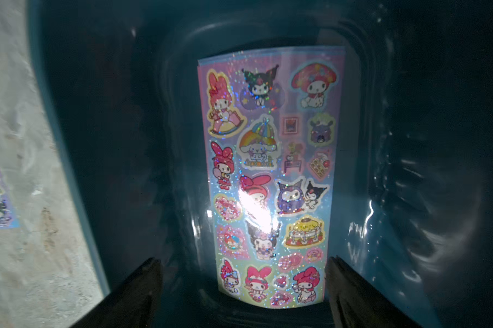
Prompt: Is the sticker sheet at x=269, y=159 positioned less than 0.96 inches from the arm's fingertips?
Response: No

